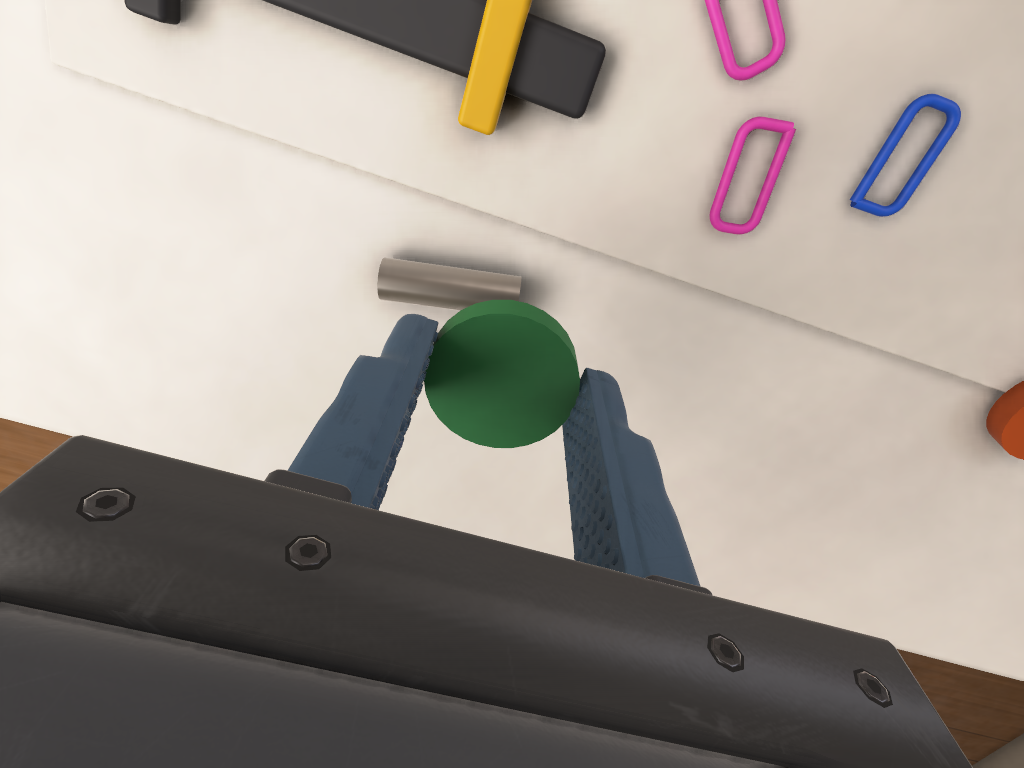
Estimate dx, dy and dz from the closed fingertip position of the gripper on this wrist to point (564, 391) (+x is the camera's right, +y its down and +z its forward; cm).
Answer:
(1.7, 0.5, -0.5)

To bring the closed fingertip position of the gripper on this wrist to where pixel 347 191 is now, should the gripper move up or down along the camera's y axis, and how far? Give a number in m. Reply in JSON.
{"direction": "up", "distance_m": 0.067}

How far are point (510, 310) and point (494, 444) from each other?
0.140ft

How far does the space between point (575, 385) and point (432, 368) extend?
40 mm

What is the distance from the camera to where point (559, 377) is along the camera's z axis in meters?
0.145

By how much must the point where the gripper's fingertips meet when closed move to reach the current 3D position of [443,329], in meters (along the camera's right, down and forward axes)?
(-0.017, -0.012, -0.008)

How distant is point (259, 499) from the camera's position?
6.0 centimetres

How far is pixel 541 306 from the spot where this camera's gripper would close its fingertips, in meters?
0.065

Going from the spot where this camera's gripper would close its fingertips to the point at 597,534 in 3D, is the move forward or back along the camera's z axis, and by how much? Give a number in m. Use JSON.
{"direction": "back", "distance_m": 0.050}

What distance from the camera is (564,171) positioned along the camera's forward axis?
0.182 metres

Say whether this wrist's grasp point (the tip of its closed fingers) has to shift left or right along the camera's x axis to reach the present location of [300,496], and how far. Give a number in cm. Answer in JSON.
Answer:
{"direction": "left", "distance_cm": 2.3}

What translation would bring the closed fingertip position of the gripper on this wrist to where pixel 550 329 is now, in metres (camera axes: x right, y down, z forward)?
(0.013, -0.011, -0.015)

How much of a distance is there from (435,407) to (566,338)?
0.043 meters

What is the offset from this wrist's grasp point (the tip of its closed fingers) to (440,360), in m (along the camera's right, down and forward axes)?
(-0.017, -0.003, -0.009)

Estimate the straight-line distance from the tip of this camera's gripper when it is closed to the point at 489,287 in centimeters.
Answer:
5.1

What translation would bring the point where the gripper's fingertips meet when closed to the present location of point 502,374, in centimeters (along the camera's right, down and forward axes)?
(0.0, 0.1, -0.7)

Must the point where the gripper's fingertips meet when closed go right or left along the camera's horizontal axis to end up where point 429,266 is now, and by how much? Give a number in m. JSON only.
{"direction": "left", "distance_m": 0.028}

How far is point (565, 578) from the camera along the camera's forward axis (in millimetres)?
65

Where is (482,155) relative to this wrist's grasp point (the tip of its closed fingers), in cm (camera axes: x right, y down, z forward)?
(-0.8, -7.5, 2.7)

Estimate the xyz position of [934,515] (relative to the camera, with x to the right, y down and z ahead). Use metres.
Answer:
(0.210, 0.065, 0.259)
